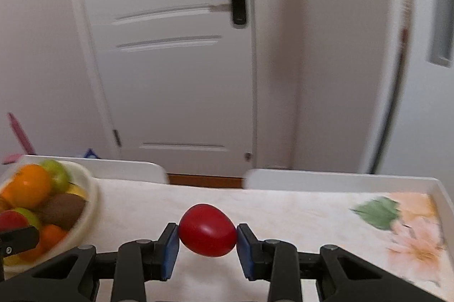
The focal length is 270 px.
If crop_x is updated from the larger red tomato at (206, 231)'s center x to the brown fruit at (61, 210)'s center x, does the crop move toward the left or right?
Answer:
left
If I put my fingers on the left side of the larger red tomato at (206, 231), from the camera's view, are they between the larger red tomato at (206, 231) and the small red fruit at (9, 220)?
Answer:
yes
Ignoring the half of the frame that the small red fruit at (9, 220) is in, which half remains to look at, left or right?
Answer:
right
